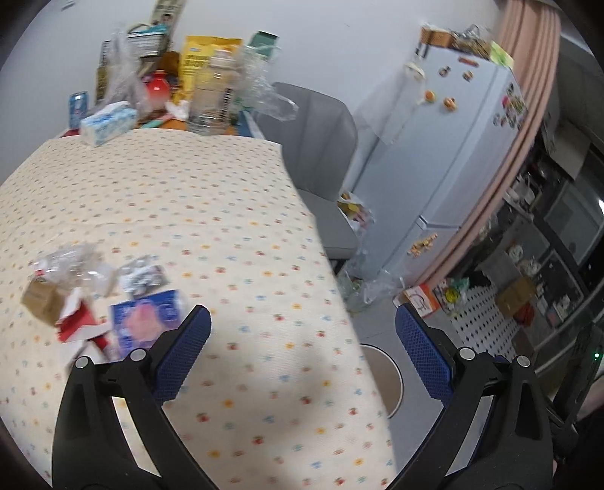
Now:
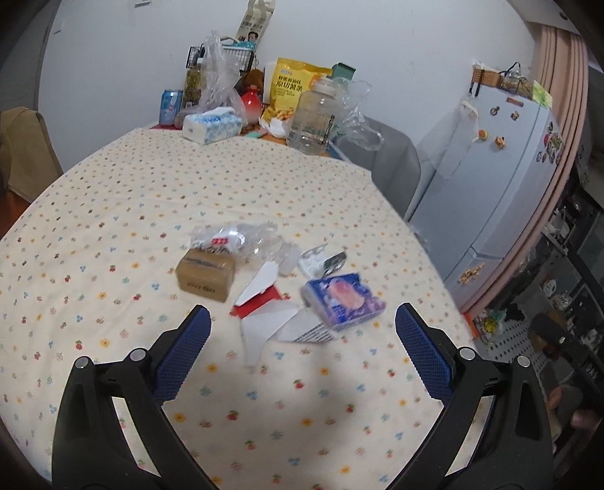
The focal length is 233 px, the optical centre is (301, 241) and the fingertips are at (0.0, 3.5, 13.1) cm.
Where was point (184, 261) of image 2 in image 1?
[25, 293]
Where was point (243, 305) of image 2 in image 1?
[63, 331]
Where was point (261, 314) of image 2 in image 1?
[72, 341]
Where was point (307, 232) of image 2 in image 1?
[147, 238]
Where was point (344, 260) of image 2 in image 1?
[160, 275]
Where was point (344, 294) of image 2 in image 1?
[143, 321]
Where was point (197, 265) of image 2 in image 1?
[30, 296]
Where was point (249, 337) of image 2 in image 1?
[68, 362]
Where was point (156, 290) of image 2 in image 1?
[20, 318]
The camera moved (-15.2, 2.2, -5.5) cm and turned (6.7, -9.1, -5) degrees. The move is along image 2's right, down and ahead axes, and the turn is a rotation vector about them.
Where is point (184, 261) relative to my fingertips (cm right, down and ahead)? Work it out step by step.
Match in image 1: (25, 293)
Lens distortion: too large to triangulate
Estimated depth ≈ 18.0 cm
Right of the camera ≈ -10.0 cm
Down from the camera ≈ 1.7 cm
Offset = (right, down, depth) − fingertips = (-10.0, 1.7, 18.0) − (0.0, 3.5, 13.1) = (-10.0, -1.8, 4.9) cm
Between the fingers? no
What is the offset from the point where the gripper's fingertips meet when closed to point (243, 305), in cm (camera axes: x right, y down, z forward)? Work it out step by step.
Match in image 1: (63, 331)
Lens distortion: too large to triangulate
Estimated depth ≈ 18.9 cm
Right of the camera ≈ -5.0 cm
Down from the camera ≈ 5.5 cm
Offset = (right, down, depth) − fingertips = (-5.0, 5.5, 18.9) − (0.0, 3.5, 13.1) = (-5.0, 2.0, 5.8) cm
Between the fingers? no
